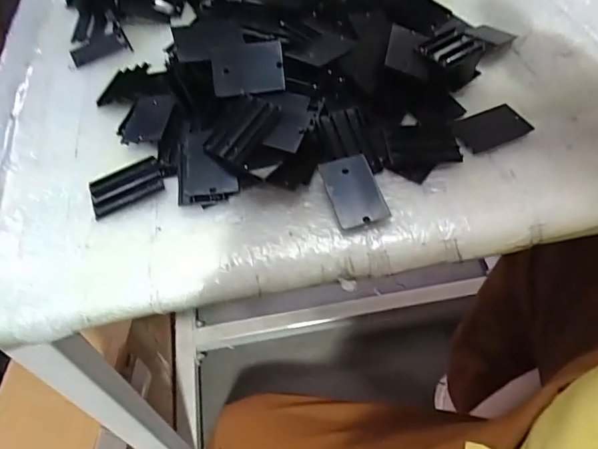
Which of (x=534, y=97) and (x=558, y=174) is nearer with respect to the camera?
(x=558, y=174)

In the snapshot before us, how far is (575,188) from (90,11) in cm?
50.4

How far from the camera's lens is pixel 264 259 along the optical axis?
0.321 meters

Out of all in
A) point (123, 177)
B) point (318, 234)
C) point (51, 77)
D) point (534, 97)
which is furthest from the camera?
point (51, 77)

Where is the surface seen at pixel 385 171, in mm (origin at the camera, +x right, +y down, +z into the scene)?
(65, -40, 358)

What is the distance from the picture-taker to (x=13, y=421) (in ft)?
2.112

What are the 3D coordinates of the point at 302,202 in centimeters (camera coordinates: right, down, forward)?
(0.3, -1.6, 34.4)

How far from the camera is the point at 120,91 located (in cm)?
41.9

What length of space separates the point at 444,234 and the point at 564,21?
298mm

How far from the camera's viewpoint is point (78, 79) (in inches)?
17.74

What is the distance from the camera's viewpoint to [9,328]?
0.302 metres

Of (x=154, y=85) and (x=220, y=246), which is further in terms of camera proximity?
(x=154, y=85)

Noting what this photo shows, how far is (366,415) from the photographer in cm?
50.2

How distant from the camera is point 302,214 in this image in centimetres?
33.7

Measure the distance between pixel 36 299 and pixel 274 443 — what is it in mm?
308

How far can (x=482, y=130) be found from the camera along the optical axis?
0.373 metres

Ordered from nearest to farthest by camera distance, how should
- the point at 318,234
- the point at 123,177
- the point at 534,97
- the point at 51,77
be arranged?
the point at 318,234, the point at 123,177, the point at 534,97, the point at 51,77

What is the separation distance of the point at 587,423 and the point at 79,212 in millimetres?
381

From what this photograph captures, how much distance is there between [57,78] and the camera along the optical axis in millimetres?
458

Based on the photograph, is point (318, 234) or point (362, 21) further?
point (362, 21)

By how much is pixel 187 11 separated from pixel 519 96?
34.8cm

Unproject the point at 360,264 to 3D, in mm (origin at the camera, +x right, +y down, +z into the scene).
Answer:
(41, 27, 321)

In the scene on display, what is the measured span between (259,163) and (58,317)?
0.165 m
